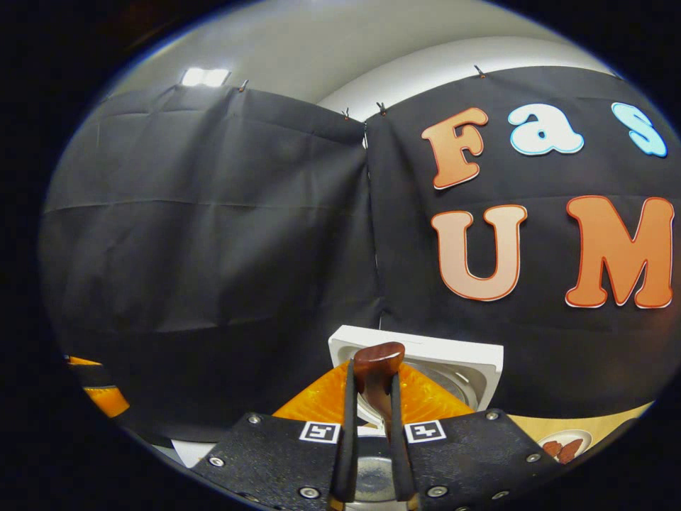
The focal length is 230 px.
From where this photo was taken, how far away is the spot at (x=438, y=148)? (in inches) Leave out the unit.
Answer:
28.5
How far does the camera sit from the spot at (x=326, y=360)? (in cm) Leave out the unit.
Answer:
79.2
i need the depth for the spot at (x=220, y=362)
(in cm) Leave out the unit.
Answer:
55.5
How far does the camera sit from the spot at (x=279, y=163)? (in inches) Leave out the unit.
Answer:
29.7
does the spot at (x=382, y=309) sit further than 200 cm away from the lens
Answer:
No
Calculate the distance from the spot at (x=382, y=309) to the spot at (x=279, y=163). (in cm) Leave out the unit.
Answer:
78.9
